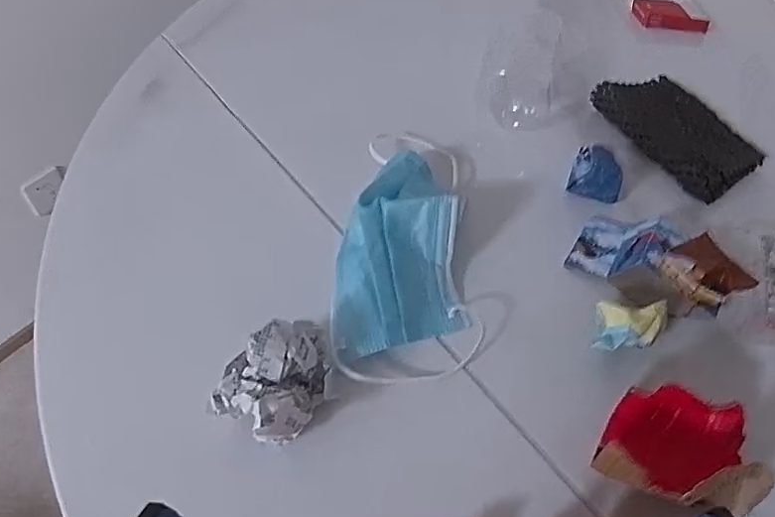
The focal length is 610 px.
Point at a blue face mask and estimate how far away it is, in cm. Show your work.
Location: (393, 261)
Endpoints: (336, 271), (450, 260)
Span in the image = sqrt((450 - 336)^2 + (271 - 260)^2) = 115 px
Actual span: about 7.0 cm
Depth = focal length * actual span / span in the image = 610 * 7.0 / 115 = 37.1 cm
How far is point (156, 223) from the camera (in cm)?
41.7
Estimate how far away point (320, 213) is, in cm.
41.8
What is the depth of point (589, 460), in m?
0.328
